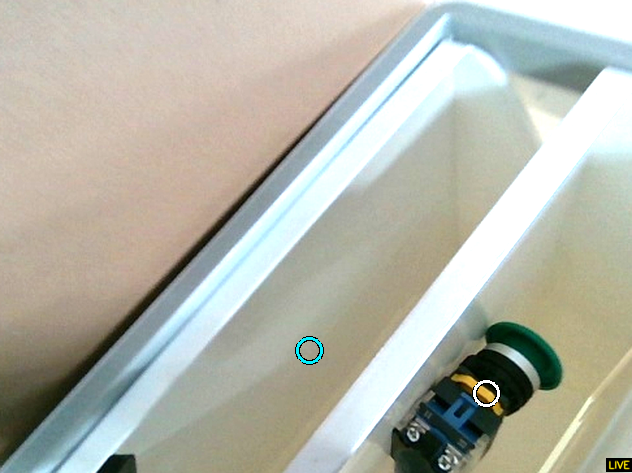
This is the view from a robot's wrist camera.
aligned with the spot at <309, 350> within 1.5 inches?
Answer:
yep
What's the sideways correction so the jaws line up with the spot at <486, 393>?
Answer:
right by 3.7 inches
